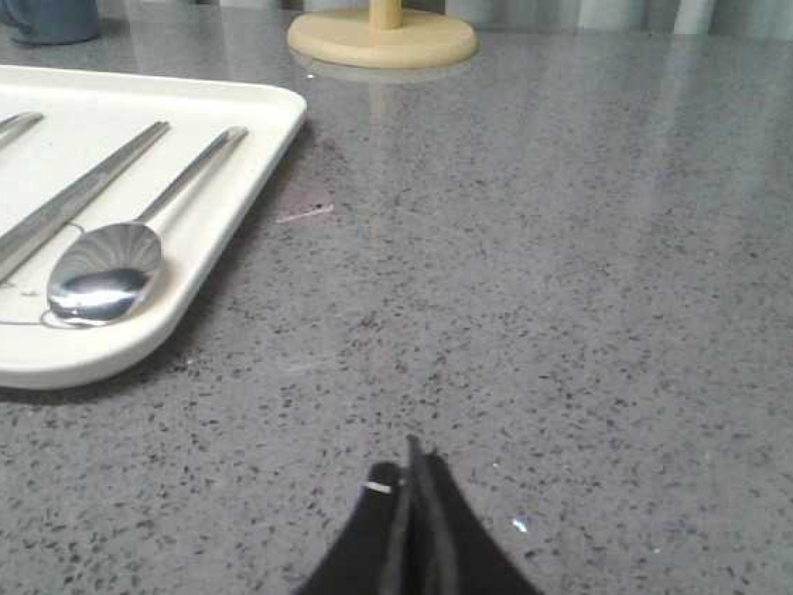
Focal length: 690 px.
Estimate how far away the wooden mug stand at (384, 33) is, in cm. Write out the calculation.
Actual size ≈ 14.1 cm
Endpoints: (289, 33), (474, 33)
Apparent size = 474 − 289 = 185 px
Distance = focal length × actual size ÷ apparent size = 690 × 14.1 ÷ 185 = 52.6 cm
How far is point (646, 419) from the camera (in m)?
0.206
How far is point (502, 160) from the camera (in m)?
0.366
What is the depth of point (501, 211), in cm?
31.7
